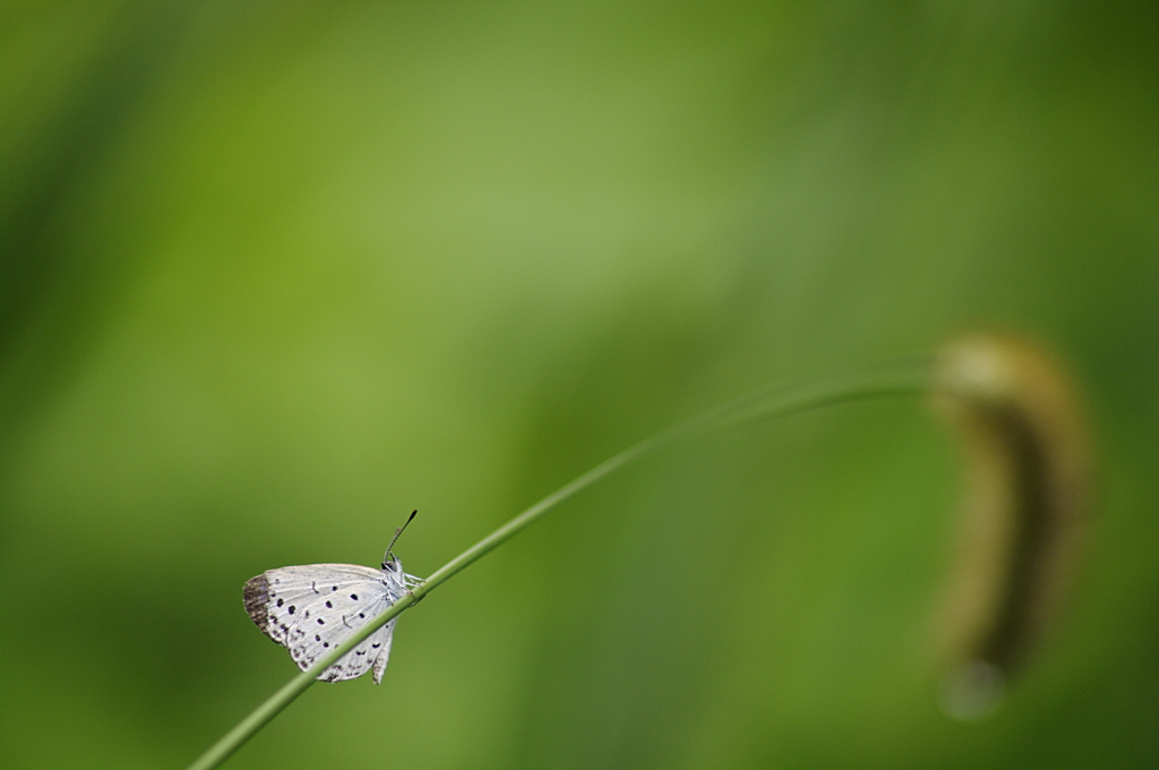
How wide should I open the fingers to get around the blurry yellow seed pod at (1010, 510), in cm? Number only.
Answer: 1.2
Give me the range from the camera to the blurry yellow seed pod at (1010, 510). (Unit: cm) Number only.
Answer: 9.6
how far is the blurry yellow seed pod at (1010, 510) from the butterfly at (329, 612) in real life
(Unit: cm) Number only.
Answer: 6.4
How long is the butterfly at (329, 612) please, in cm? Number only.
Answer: 1.4
